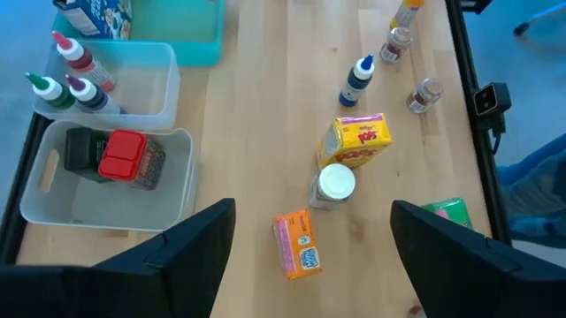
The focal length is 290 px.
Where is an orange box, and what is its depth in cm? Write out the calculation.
Position in the image: (294, 233)
Opposite edges: (288, 213), (303, 276)
Size in the image = √((303 − 288)² + (276 − 213)²) = 65 px
True size ≈ 6.8 cm
Distance = focal length × true size / size in the image = 290 × 6.8 / 65 = 30.3 cm
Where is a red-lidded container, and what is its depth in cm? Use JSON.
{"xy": [133, 162], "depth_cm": 36.7}
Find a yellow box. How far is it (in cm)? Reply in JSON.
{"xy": [356, 137], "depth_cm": 35.3}
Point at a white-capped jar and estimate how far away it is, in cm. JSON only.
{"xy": [332, 185], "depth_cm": 35.1}
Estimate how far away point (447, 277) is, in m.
0.07
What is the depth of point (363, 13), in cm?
56.7
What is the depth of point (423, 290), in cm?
8.5
